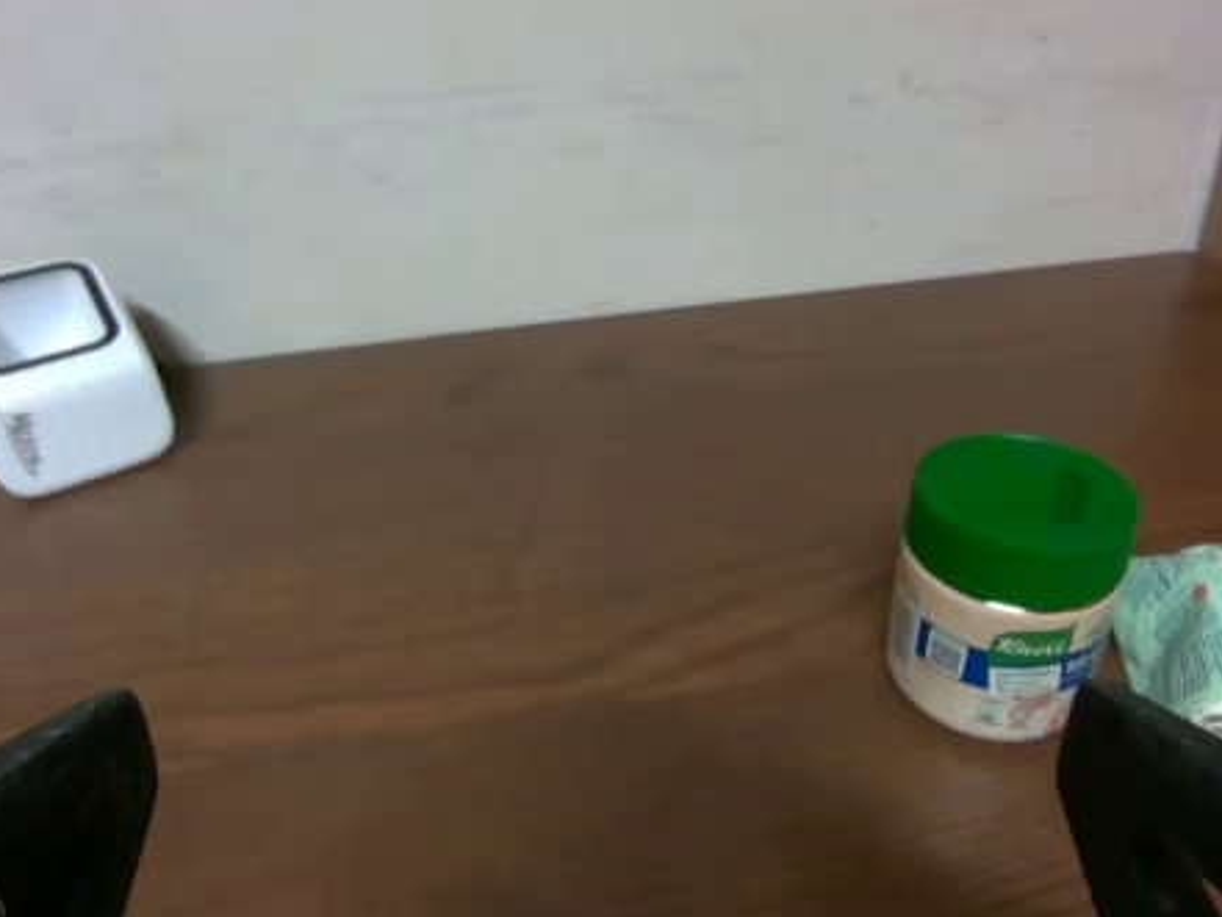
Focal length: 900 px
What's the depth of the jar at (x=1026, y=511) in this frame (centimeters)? 26.4
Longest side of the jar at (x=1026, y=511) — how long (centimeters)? 10.0
